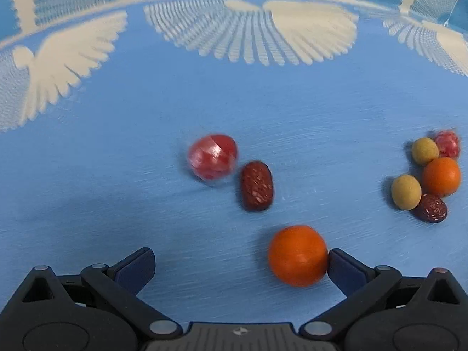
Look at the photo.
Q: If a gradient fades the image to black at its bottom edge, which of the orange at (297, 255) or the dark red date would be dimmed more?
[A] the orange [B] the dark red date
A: A
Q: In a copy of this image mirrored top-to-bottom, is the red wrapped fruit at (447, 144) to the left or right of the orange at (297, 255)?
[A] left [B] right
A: B
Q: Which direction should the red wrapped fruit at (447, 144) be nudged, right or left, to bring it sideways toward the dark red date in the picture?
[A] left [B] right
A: A
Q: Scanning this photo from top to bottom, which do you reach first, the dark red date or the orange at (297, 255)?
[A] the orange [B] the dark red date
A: B
